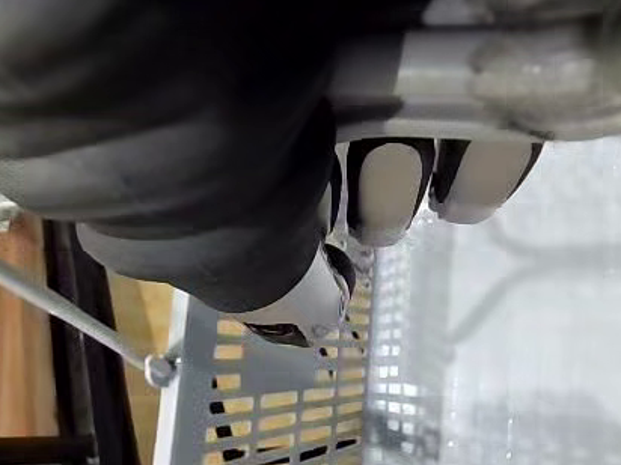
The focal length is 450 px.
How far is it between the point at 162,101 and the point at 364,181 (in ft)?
0.151

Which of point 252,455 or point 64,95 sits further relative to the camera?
point 252,455

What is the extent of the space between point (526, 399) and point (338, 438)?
13.7 cm

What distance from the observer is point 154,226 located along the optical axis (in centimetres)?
6.6

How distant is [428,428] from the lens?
330 millimetres

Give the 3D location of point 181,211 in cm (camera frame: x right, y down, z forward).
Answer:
(-1.8, -0.3, 6.3)

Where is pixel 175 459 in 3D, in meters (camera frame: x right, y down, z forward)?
(-0.072, 0.120, 0.225)

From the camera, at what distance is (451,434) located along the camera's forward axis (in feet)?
1.048

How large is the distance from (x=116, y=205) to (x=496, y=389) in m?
0.320

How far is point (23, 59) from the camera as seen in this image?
0.048 metres

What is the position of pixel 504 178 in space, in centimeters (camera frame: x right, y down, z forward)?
(3.7, -1.0, 9.1)

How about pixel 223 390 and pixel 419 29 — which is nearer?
pixel 419 29

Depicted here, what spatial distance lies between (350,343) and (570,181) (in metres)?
0.195

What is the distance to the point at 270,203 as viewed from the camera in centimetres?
6.8

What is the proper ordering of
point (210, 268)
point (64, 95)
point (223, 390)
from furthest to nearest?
1. point (223, 390)
2. point (210, 268)
3. point (64, 95)

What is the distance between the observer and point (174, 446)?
0.228m

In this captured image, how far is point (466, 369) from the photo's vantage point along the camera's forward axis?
1.070 feet

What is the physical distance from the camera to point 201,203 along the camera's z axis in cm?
6.2

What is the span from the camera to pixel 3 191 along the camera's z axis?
6.7 cm

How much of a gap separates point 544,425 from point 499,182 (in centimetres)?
26.9

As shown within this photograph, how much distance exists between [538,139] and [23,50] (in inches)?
2.70

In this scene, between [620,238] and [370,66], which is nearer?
[370,66]

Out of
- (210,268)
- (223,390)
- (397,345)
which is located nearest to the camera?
(210,268)
